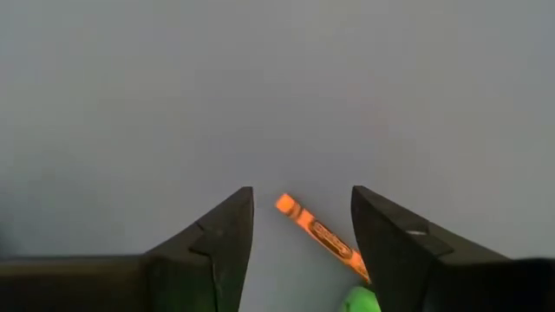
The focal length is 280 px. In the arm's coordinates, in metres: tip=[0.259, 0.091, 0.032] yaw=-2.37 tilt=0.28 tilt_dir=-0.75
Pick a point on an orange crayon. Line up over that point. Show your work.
Orange crayon: at (299, 215)
Going straight down, the gripper lands at: (297, 183)
Offset right in the image ≈ 0.002 m
Offset up in the image ≈ -0.017 m
Image right, in the arm's axes = (cos(yaw), sin(yaw)) = (cos(-2.37), sin(-2.37)) = (-0.717, -0.697)
Image up, in the arm's axes = (-sin(yaw), cos(yaw)) = (0.697, -0.717)
Move = offset right · image right + offset up · image up = 0.002 · (-0.717, -0.697) + (-0.017) · (0.697, -0.717) = (-0.013, 0.011) m
Target = tip + move = (0.259, 0.091) + (-0.013, 0.011) = (0.246, 0.102) m
Length of the move = √((-0.013)² + 0.011²) = 0.017 m
Lined up before the move (within 0.02 m)? 0.017 < 0.02, so yes
